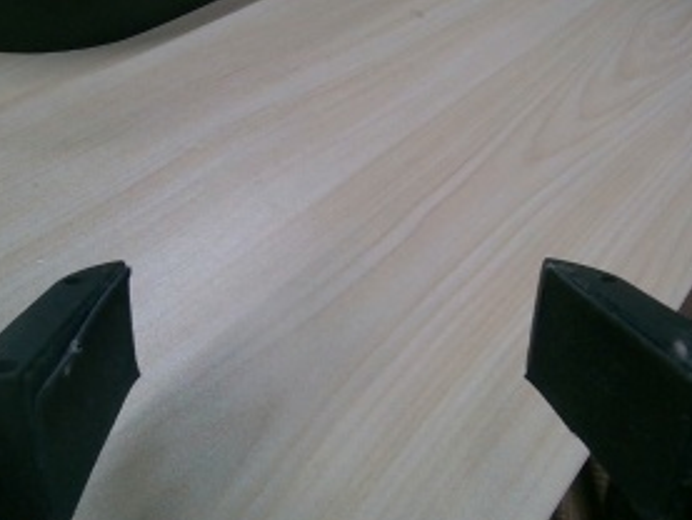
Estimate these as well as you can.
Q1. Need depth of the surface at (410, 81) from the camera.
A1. Around 21.7 centimeters.

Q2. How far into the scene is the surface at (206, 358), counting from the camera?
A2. 14.2 centimeters from the camera.

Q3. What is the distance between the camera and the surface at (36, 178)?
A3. It's 14.8 centimeters away.

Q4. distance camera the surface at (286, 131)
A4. The surface at (286, 131) sits about 18.6 centimeters away.

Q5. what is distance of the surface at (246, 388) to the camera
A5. Close to 14.2 centimeters.

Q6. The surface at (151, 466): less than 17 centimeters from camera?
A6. Yes.

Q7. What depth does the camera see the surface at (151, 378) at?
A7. 13.5 centimeters.

